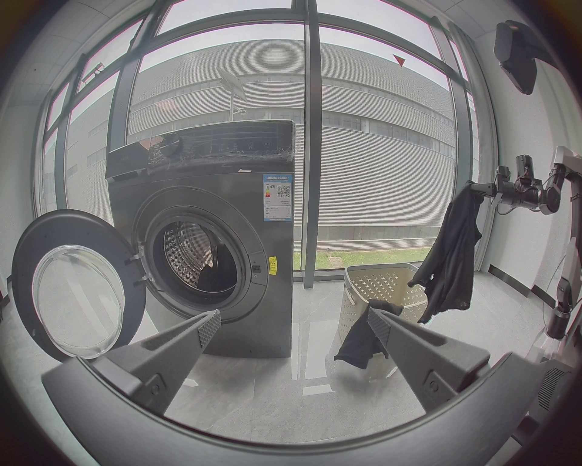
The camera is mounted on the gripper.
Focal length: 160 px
Could you estimate how far point <312, 109> is from the camera, in inches?
28.6 inches.

what is distance between point <381, 248> and point <192, 169>
Report lengths in inches.
52.8 inches.

How much distance separates the camera from point <381, 248>, in inches?
46.9 inches.

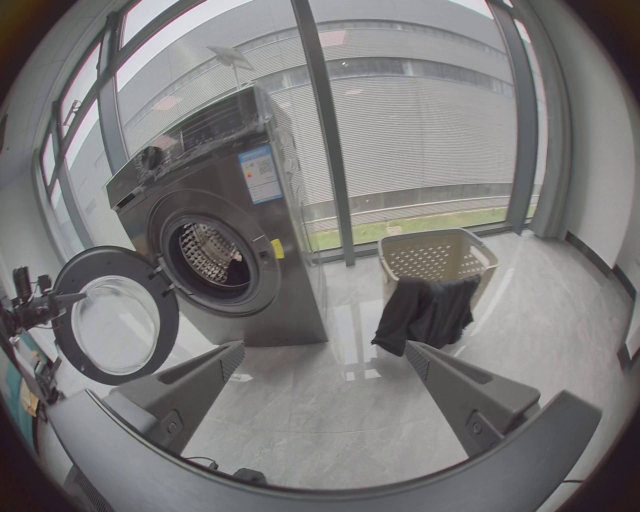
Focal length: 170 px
Could you estimate how far point <413, 203> is from the camera, in inches?
40.3 inches.

what is distance between point <242, 193> and point <189, 172>
Report lengths in inches.
5.6 inches.

How much distance separates the camera from point <301, 108>, in inches?
28.5 inches.

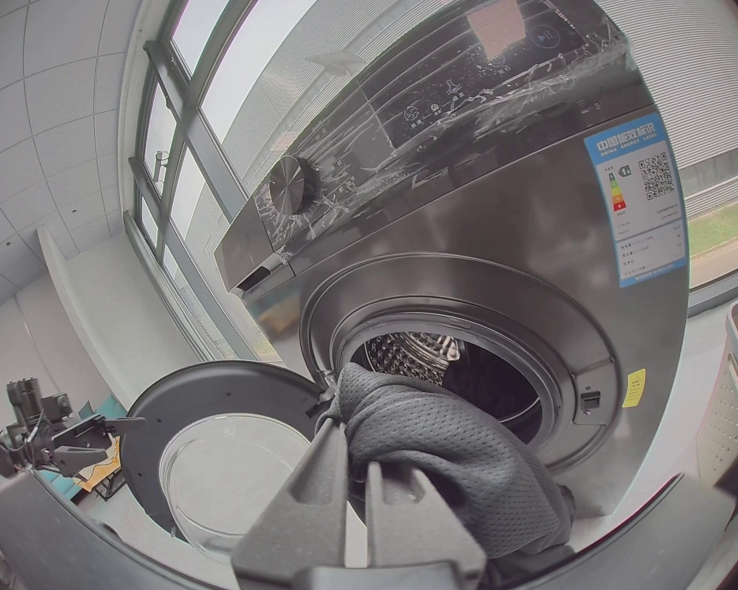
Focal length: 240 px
Could you estimate how far point <171, 298> is from the camera, in inches?
110.8 inches.

what is distance between point <501, 297> and point <318, 394>
Report lengths in inches.
13.5 inches.

How much distance separates the camera from point <186, 354>, in inches?
114.0 inches.

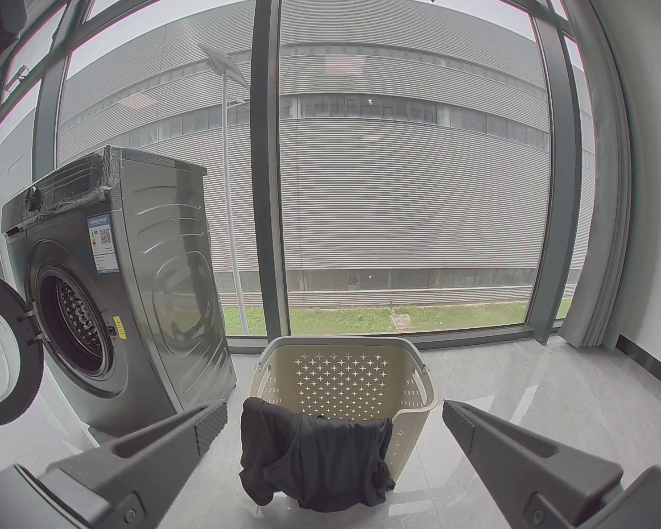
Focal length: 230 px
Could you estimate how far point <476, 297> is from the camera, in inches?
43.7 inches.

what is distance between point <254, 336> and point <324, 344>
Report lengths in inches.
25.4 inches.

How much distance separates the camera from point <254, 336>, in inches?
43.6 inches.

